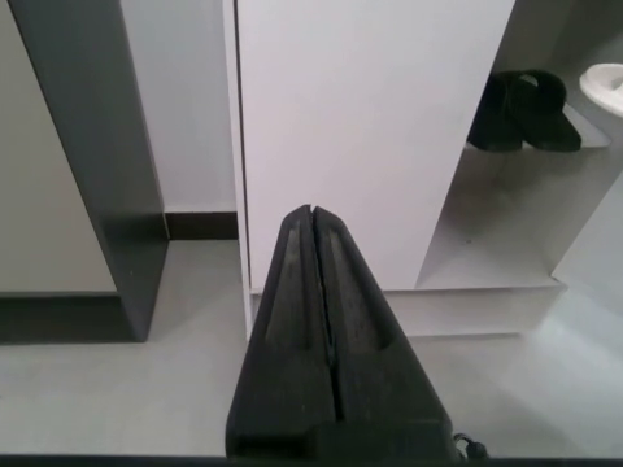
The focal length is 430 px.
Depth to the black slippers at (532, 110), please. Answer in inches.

Estimated at 24.5 inches.

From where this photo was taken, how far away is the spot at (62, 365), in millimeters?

The spot at (62, 365) sits about 690 millimeters away.

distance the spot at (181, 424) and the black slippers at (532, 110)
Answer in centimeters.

Approximately 69.3 centimeters.

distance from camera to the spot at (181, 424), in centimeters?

The camera is 64.4 centimeters from the spot at (181, 424).

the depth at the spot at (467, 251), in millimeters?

Maybe 746 millimeters.

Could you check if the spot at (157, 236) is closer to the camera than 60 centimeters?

no

